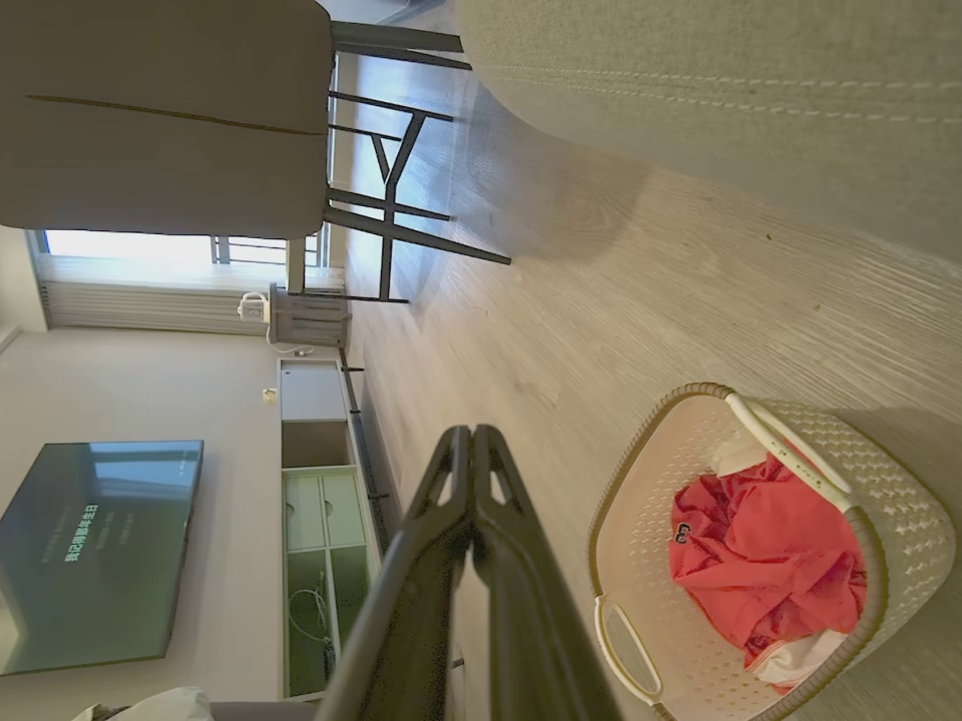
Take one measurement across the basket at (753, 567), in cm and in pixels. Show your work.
Physical size ≈ 22.9 cm
Edge pixels: (623, 460), (862, 658)
Size in pixels = √((862 - 623)² + (658 - 460)²) = 310 px
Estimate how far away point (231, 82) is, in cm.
80.2
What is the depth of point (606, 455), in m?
0.792
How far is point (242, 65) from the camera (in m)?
0.801
